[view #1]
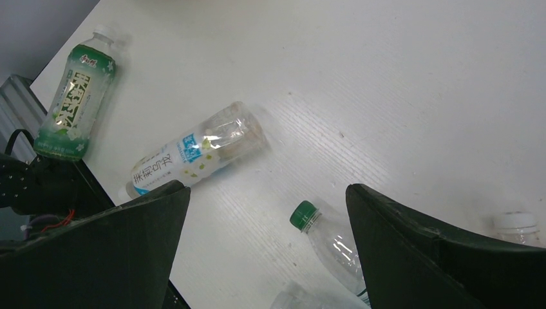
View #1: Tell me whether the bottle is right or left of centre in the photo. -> left
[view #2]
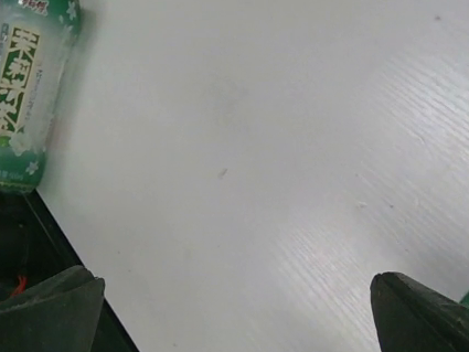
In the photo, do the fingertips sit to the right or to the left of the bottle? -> right
